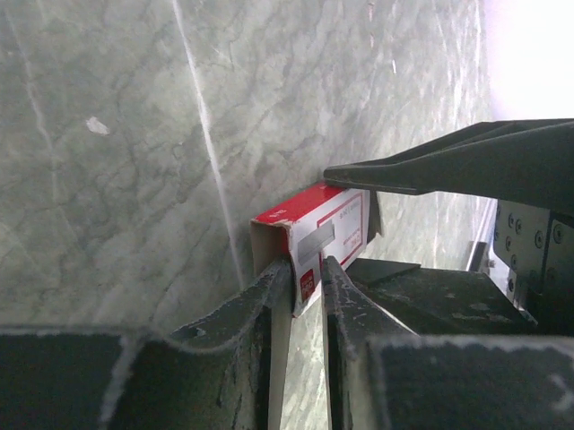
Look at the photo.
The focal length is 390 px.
Operator: The surface at (573, 79) is how far from the surface at (10, 83)? I need it in cm. Digits only.
Robot: 57.7
Operator: which is deeper the surface at (10, 83) or the surface at (573, 79)
Robot: surface at (573, 79)
Operator: If you measured straight from the surface at (543, 165) to the surface at (9, 234) with a ruler, what would you get? I need it in cm. Digits only.
Robot: 12.7
Operator: Please tell me the depth of the surface at (9, 234) as seen from the camera. I need it in cm. Digits only.
Robot: 8.9
Operator: how about the surface at (543, 165), is it farther than 12 centimetres from the camera
(Y/N)
Robot: N
Operator: how much further back is the surface at (186, 213) compared to the surface at (67, 65)
I need it in cm. Digits only.
Robot: 3.0
